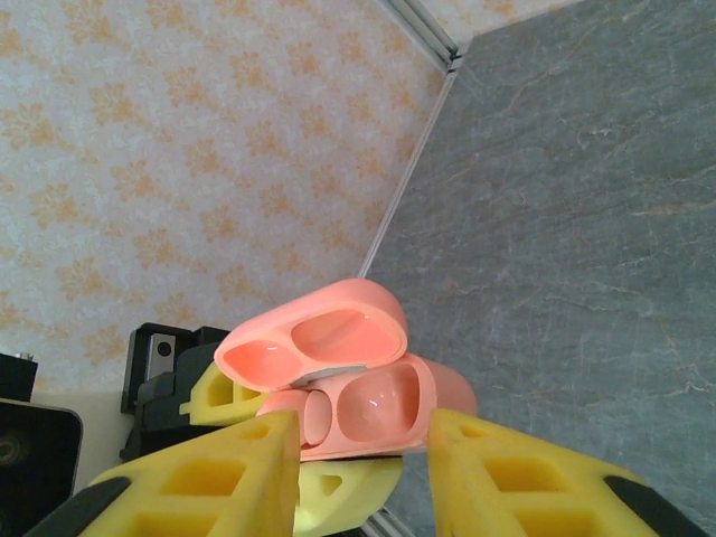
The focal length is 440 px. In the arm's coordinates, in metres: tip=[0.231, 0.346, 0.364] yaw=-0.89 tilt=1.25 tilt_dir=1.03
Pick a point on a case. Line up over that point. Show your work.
Case: at (386, 397)
Spot straight below the gripper: (395, 438)
Gap right in the image: about -0.002 m
Gap up in the image: about 0.010 m
Image right, in the arm's axes = (cos(yaw), sin(yaw)) = (cos(-0.89), sin(-0.89)) = (0.629, -0.777)
Image up, in the arm's axes = (-sin(yaw), cos(yaw)) = (0.777, 0.629)
Move = gap right * image right + gap up * image up = -0.002 * (0.629, -0.777) + 0.010 * (0.777, 0.629) = (0.007, 0.008) m
Goal = tip + move = (0.231, 0.346) + (0.007, 0.008) = (0.238, 0.354) m
Distance to move = sqrt(0.007^2 + 0.008^2) = 0.011 m
Lined up already (within 0.02 m)? 0.011 < 0.02, so yes
